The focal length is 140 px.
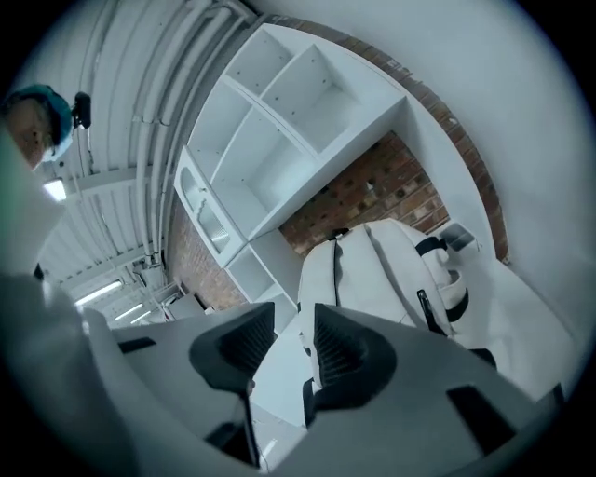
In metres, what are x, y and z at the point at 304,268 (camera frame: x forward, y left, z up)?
(0.408, -0.027, -0.098)

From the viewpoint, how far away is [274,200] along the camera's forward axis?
72.2cm

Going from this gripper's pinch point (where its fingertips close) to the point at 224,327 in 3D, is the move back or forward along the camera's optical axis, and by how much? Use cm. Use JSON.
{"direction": "back", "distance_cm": 4.8}

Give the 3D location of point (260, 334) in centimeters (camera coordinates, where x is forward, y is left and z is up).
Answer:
(8.2, 2.4, -6.7)

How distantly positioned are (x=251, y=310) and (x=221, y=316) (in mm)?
20

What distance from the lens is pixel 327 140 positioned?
1.667ft

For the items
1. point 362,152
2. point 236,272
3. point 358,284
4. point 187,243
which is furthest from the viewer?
point 187,243

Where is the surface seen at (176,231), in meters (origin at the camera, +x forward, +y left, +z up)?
(1.727, 1.767, 0.060)

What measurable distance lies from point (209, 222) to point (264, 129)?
50.7 cm

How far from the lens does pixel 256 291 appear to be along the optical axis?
2.460 ft

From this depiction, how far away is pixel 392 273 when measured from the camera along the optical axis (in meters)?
0.218

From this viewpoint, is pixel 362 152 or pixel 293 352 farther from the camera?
pixel 293 352

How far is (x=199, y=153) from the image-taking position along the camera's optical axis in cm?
61.8

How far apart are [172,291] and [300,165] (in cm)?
352.7

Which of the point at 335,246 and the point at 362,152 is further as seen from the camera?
the point at 362,152

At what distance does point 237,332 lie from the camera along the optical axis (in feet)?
0.202

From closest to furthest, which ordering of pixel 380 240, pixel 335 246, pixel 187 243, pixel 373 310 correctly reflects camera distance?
pixel 373 310
pixel 380 240
pixel 335 246
pixel 187 243

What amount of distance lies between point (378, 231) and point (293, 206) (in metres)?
0.340

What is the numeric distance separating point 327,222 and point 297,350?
626 mm

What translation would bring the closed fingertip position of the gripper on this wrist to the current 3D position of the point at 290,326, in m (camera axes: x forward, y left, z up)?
(0.611, 0.025, -0.462)

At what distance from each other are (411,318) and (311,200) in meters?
0.625

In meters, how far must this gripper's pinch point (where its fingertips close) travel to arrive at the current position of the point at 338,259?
0.266

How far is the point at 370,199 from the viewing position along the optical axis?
0.577 metres

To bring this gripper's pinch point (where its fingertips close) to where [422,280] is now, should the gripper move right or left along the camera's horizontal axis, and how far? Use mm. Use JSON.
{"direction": "right", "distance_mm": 213}

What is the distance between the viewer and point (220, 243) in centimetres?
65.7

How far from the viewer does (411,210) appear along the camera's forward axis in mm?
509

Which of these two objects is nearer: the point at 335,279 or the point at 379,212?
the point at 335,279
